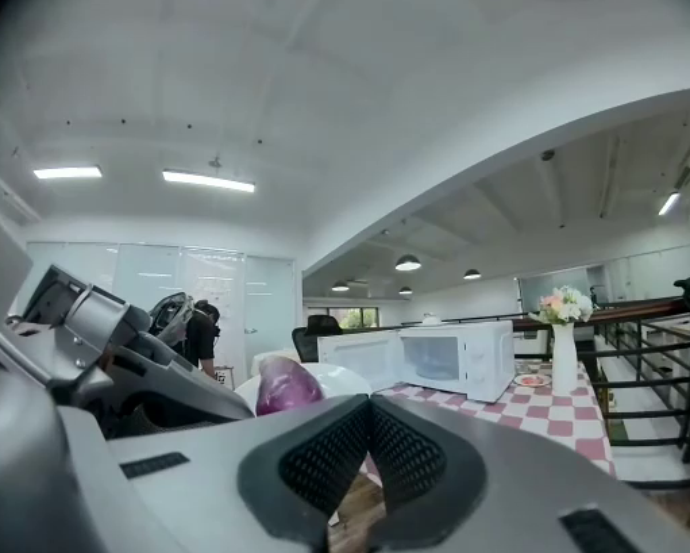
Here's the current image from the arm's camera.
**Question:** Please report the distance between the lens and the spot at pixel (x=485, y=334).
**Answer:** ~1.7 ft.

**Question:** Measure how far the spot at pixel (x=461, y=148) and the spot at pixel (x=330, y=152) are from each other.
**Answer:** ~7.2 ft.

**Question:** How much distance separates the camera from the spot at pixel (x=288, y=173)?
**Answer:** ~11.3 ft.

